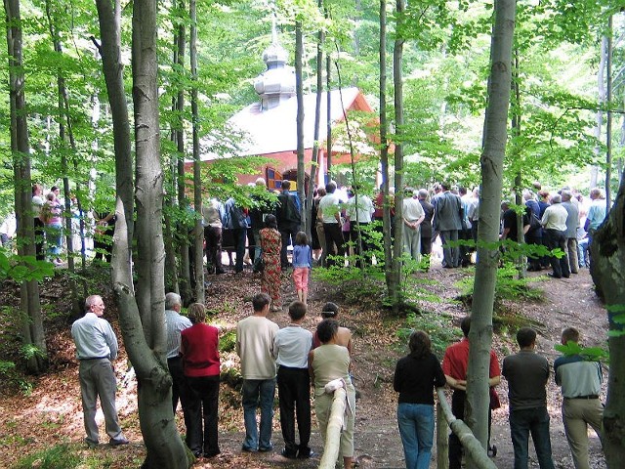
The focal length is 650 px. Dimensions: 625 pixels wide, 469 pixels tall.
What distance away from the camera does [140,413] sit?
5.82 m

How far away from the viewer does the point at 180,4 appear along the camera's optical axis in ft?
35.8

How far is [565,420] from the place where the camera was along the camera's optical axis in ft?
22.1

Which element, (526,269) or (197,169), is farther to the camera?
(526,269)

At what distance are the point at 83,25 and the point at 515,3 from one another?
9.59 meters

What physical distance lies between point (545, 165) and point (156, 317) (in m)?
7.83

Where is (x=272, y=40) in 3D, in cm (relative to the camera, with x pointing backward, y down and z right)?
(-1842, -550, -112)

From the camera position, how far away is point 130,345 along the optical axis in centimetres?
554

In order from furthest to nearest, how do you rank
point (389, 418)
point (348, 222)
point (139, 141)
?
point (348, 222)
point (389, 418)
point (139, 141)

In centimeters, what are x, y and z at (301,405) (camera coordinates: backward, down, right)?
(-719, 190, -12)

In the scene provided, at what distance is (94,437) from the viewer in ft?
26.8

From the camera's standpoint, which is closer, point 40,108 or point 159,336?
point 159,336

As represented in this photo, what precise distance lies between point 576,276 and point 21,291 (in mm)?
12853

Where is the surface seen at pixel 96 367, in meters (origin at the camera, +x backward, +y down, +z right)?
(-8.07, 1.66, -2.69)

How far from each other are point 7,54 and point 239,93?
33.0 metres

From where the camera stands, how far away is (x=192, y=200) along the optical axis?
13.8m

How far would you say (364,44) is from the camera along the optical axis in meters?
42.9

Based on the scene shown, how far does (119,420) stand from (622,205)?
28.9 ft

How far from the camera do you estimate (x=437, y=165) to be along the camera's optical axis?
11.9 meters

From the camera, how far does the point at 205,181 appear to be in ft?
41.5

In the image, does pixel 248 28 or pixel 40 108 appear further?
pixel 248 28

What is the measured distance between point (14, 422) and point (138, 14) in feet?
23.1

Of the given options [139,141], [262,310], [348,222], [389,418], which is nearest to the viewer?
[139,141]
